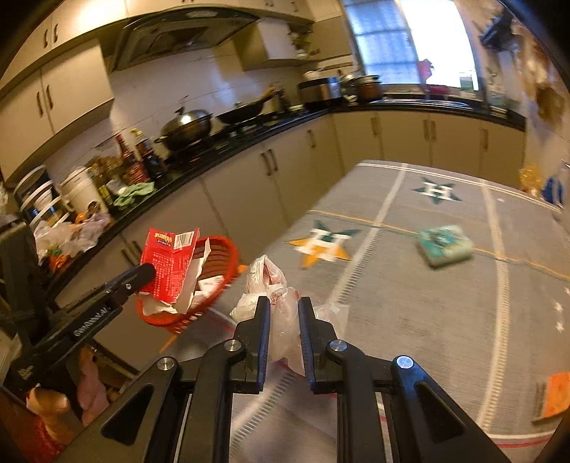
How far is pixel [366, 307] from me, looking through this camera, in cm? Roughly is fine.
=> Approximately 22 centimetres.
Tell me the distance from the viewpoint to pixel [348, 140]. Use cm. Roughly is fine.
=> Approximately 144 centimetres.
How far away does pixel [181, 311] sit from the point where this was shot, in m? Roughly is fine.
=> Approximately 0.19 metres.
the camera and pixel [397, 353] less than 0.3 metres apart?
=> Yes.
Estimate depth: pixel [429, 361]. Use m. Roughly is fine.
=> Approximately 0.15 metres.
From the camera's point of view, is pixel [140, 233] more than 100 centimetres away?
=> No.
